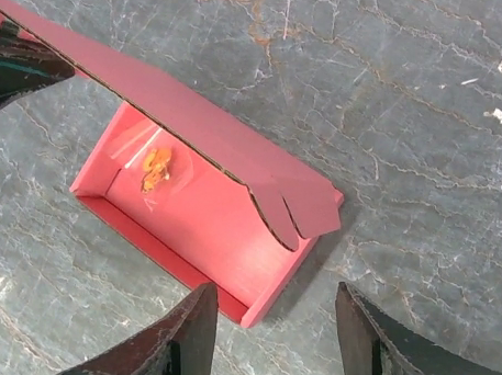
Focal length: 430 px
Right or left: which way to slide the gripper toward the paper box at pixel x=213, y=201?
left

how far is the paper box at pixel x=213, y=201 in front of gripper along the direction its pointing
about 0.090 m

